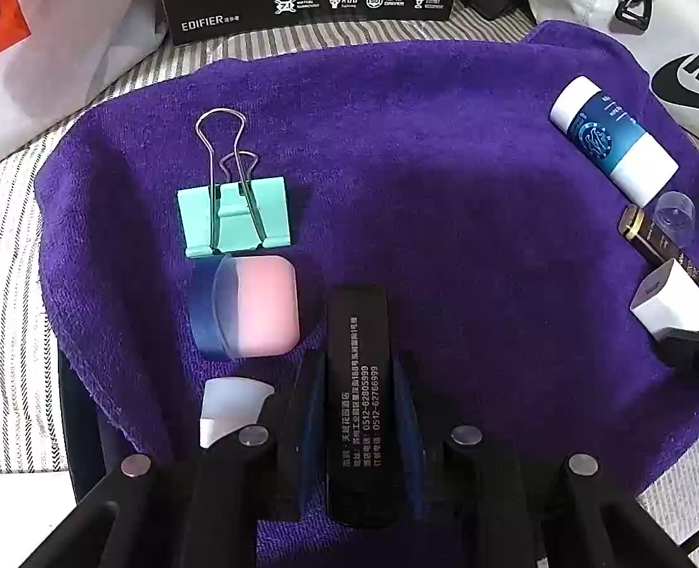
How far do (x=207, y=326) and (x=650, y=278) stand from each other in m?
0.191

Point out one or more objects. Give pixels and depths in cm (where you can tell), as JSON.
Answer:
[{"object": "mint binder clip", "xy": [234, 217], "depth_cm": 13.8}, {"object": "grey Nike bag", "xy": [678, 16]}, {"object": "flat black bar", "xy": [357, 394], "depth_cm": 11.5}, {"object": "purple towel", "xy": [458, 180], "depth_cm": 16.8}]

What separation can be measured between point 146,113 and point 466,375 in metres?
0.171

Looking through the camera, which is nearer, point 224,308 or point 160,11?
point 224,308

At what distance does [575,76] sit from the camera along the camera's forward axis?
0.186 metres

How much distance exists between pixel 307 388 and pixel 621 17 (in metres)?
0.284

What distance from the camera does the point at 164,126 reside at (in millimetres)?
148

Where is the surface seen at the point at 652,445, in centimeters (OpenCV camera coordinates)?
(12.7, 7.1, 11.6)

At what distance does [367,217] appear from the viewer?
0.156 metres

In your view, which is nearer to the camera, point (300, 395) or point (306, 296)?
point (300, 395)

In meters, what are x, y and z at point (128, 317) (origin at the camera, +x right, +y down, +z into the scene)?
(-0.075, 0.012, 0.115)

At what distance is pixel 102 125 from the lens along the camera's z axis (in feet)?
0.446

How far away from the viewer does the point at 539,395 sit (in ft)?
0.424

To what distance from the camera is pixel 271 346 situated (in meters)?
0.120

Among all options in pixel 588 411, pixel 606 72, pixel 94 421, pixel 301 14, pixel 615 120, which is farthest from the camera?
pixel 301 14

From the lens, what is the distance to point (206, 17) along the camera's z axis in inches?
7.88

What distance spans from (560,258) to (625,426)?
0.264ft

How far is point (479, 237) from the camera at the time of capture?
6.13 inches
